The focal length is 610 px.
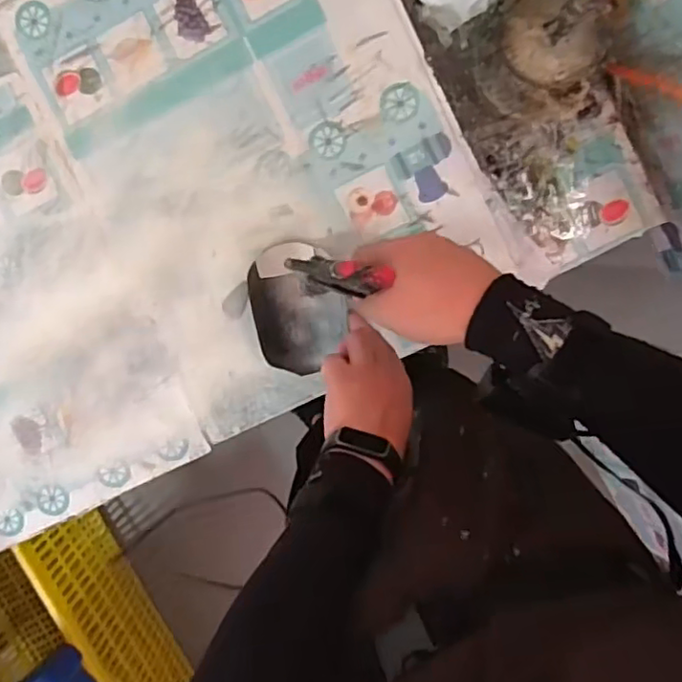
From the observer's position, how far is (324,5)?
0.631 metres

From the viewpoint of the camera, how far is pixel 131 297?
689mm

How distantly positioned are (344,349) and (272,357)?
0.106 metres

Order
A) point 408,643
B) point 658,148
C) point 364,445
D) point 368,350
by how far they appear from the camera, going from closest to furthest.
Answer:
1. point 408,643
2. point 364,445
3. point 368,350
4. point 658,148

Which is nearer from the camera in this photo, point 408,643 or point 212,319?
point 408,643

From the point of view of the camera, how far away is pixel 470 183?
25.69 inches

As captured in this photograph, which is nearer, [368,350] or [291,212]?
[368,350]

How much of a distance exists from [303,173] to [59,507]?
490 mm

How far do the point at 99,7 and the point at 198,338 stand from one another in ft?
1.229

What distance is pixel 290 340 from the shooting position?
0.663m

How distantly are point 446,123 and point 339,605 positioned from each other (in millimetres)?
475

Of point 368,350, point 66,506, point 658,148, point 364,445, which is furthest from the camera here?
point 66,506

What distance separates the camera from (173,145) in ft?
2.156

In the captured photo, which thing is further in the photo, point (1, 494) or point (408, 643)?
point (1, 494)

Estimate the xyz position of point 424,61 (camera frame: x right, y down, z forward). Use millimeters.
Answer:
(85, -291, 637)

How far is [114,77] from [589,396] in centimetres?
57.7

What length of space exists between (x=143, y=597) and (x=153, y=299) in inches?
43.29

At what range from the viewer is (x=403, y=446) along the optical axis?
53.5cm

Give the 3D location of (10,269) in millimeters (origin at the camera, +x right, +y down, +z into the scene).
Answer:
(-381, -83, 681)

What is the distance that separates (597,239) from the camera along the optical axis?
661 mm

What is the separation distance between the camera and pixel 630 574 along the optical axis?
42.2cm

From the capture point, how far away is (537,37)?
518mm

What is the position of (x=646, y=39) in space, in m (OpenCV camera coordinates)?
(0.277, -0.276, 0.572)
